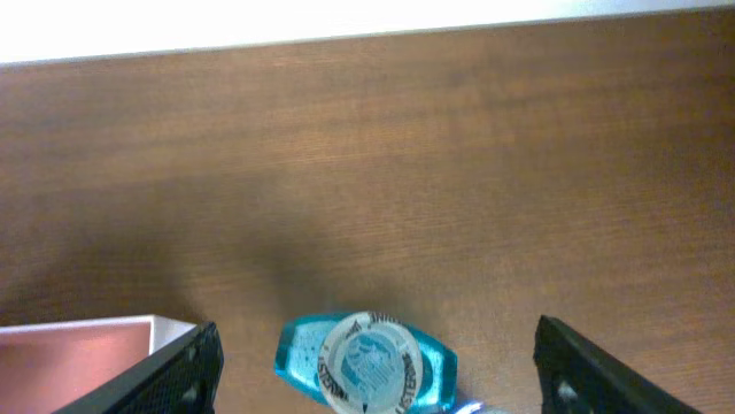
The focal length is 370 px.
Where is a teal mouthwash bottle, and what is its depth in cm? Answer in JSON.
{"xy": [361, 361], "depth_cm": 11.0}
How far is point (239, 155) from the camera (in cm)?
33.1
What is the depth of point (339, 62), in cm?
37.6
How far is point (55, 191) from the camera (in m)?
0.313
